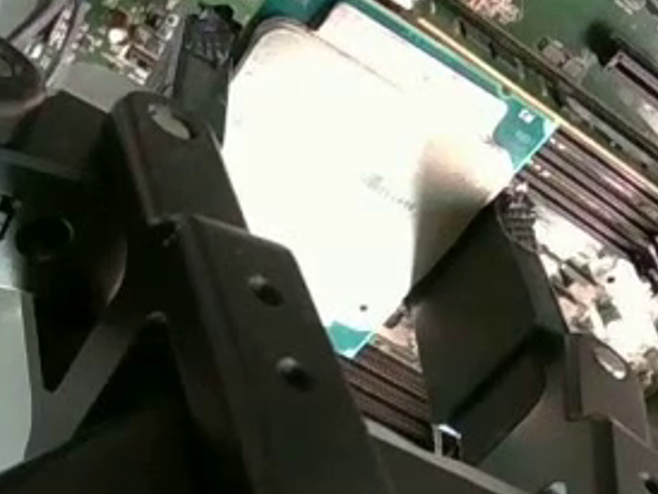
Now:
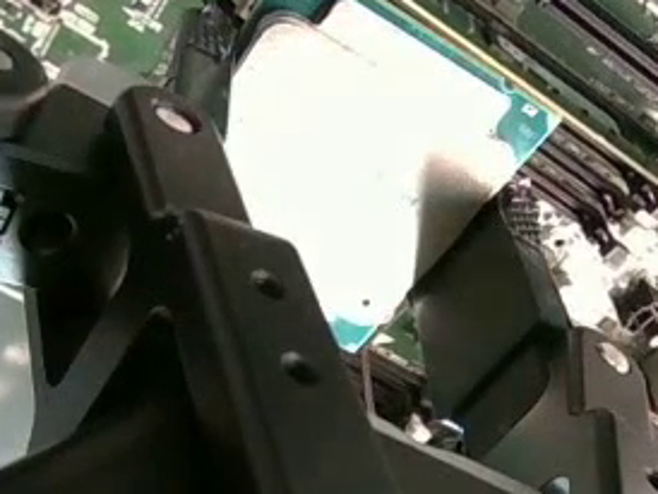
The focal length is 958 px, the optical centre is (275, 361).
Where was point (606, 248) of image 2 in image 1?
[657, 287]
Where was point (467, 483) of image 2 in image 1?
on the gripper
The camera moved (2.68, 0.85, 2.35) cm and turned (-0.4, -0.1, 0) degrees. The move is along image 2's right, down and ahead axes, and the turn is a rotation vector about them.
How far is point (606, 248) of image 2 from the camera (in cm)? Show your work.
Match in image 1: (657, 287)
Lens distortion: small
Without the rotation = (657, 287) rotated by (0.4, 0.1, 0) degrees = (659, 280)
Parallax in x = 659 - 606 = 53 px
Pixels from centre = 659 - 275 = 384 px
Depth = (focal length * move right - pixels from centre * move ahead) / parallax = (958 * 2.68 - 384 * 2.35) / 53 = (2567.44 - 902.4) / 53 = 1665.04 / 53 = 31.4 cm
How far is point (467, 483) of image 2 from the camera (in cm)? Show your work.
Match in image 1: it moves with the camera, so can't triangulate
Depth ≈ 9.9 cm
